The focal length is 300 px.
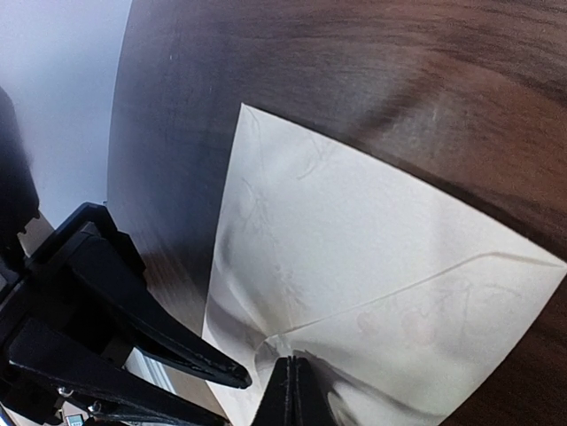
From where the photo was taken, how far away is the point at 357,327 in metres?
0.076

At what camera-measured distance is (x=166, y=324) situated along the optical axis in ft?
0.300

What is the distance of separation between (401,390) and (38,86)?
668 millimetres

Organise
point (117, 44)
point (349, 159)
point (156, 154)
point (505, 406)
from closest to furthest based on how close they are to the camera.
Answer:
point (505, 406) < point (349, 159) < point (156, 154) < point (117, 44)

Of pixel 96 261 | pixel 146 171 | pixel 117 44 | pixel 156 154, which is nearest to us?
pixel 96 261

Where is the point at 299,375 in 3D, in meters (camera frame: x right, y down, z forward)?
(0.003, 0.048, 0.079)

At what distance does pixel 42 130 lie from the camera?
0.436 meters

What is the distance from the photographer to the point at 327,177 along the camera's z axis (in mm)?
82

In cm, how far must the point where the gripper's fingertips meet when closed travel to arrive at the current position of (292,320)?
1.8

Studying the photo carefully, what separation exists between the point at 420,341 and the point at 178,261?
0.162 meters

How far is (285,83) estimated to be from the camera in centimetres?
9.6

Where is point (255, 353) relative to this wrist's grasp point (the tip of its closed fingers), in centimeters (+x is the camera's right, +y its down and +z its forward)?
(-1.5, 0.5, 2.4)

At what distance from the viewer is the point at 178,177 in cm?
17.6

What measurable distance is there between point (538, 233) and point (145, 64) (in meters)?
0.323

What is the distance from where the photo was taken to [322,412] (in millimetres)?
61

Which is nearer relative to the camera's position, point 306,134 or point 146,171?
point 306,134

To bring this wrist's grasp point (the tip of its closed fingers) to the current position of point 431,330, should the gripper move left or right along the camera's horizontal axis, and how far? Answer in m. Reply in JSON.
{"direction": "right", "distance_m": 0.031}

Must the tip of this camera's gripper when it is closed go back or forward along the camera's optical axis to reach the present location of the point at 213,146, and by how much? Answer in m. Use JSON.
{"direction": "forward", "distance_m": 0.045}

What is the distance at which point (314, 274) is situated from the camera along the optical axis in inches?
3.46

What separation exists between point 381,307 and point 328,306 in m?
0.019

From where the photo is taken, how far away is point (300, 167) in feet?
0.297

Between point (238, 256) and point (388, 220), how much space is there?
0.070 meters

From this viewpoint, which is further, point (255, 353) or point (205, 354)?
point (255, 353)

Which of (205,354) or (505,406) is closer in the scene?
(505,406)

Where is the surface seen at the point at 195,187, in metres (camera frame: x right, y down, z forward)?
(-0.050, -0.013, 0.156)

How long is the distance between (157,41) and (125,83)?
170mm

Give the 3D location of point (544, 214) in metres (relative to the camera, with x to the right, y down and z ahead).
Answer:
(0.048, 0.001, 0.042)
